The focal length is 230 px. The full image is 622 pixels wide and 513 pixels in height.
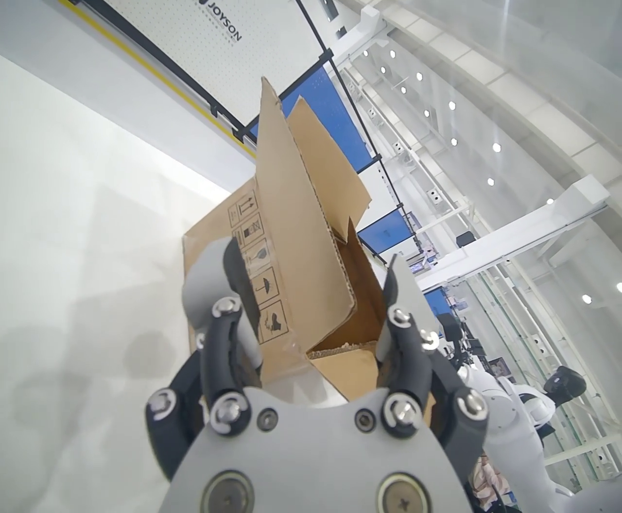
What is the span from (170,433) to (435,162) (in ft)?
25.744

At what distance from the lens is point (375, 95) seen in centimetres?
673.9

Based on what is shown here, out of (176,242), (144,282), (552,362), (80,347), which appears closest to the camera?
(80,347)

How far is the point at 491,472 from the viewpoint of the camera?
60.91 inches

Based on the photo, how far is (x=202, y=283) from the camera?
0.096 meters

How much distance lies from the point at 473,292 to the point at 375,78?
22.727 ft

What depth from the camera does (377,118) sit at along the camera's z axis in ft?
21.894

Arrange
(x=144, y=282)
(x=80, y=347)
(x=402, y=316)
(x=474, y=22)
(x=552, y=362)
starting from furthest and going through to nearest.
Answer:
1. (x=552, y=362)
2. (x=474, y=22)
3. (x=144, y=282)
4. (x=80, y=347)
5. (x=402, y=316)

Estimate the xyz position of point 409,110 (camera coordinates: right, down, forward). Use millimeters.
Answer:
(2695, -4302, 6682)

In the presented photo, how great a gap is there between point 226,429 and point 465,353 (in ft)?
1.754

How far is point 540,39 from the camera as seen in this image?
3.259 metres

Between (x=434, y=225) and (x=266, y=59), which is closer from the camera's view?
(x=266, y=59)

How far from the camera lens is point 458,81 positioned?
4.999 m

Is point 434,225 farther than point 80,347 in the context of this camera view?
Yes

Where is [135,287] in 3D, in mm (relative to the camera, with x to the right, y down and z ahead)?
(-216, 37, 267)

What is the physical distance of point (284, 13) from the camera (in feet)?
5.451

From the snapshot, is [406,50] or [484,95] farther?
[406,50]

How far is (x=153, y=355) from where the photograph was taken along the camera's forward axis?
0.249 meters

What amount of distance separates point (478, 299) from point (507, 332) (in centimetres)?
109.6

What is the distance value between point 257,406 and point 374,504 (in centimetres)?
3.4

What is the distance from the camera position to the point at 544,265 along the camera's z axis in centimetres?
549.9

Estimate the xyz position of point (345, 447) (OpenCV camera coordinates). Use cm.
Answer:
(0.6, 4.5, 5.2)

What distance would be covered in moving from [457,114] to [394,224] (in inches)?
139.53
